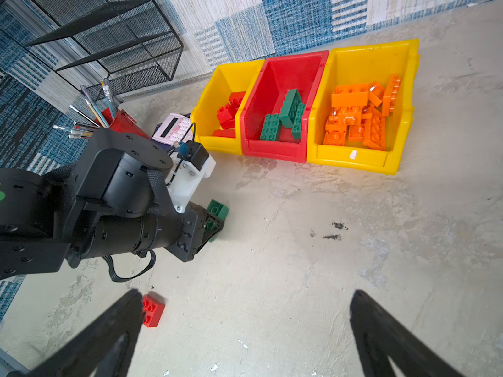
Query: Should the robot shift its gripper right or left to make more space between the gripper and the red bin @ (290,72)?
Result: left
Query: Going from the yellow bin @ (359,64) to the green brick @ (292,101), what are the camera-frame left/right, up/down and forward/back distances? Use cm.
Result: left 10.0, then down 3.8, then forward 4.8
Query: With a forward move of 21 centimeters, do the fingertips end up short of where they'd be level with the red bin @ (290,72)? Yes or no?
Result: Yes.
